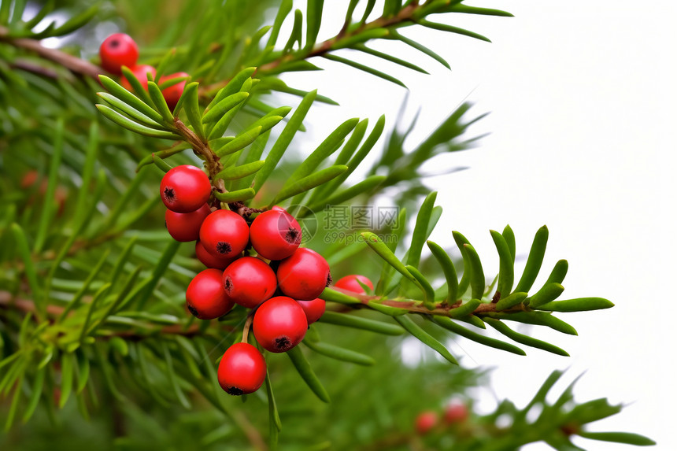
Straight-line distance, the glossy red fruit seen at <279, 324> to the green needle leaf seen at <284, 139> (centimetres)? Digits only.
2.9
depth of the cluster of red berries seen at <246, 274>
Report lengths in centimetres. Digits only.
10.8
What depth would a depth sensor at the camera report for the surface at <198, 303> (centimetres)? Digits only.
11.1
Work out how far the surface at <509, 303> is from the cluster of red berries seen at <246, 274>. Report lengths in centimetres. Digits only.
4.0
